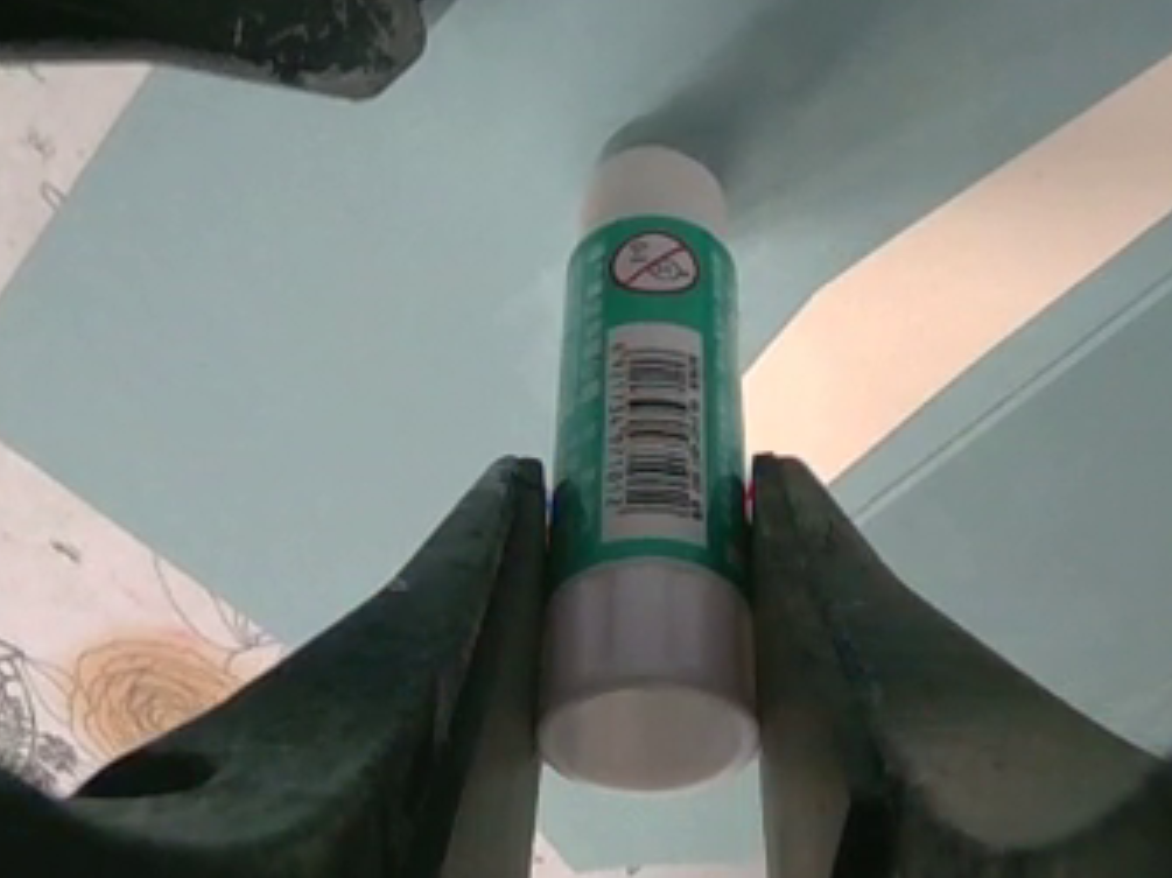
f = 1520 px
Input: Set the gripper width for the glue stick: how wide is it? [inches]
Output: about 0.7 inches
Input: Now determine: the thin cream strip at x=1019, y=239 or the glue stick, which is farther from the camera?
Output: the thin cream strip
